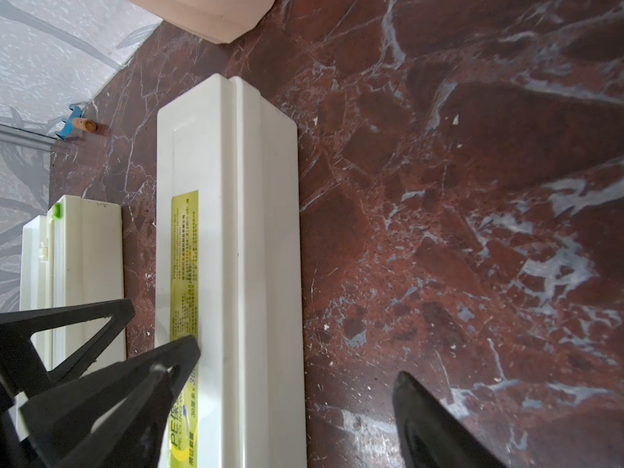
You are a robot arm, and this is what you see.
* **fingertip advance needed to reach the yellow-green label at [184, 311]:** 0.076 m
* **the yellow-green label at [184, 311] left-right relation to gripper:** left
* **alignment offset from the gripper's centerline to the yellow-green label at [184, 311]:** left 0.062 m, then down 0.040 m
